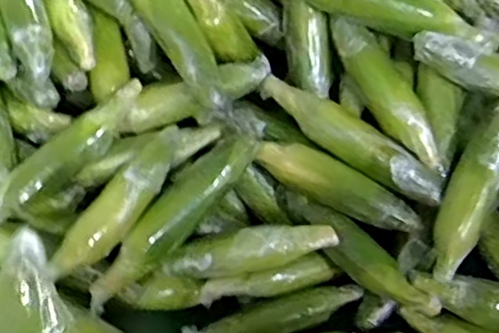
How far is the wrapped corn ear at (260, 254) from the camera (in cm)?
76.0
